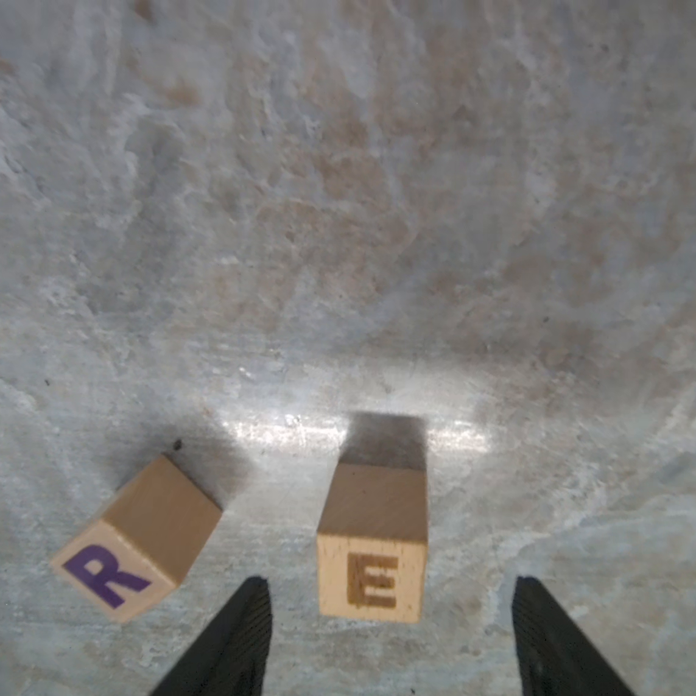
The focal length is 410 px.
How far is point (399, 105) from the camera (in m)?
0.097
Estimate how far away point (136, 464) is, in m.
0.142
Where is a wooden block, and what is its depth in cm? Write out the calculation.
Location: (126, 561)
Endpoints: (104, 506), (180, 582)
Span in pixels = √((180 - 104)² + (582 - 506)²) = 107 px
Actual span ≈ 3.0 cm
Depth = focal length · actual span / span in pixels = 410 · 3.0 / 107 = 11.5 cm
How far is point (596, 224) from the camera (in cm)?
10.4
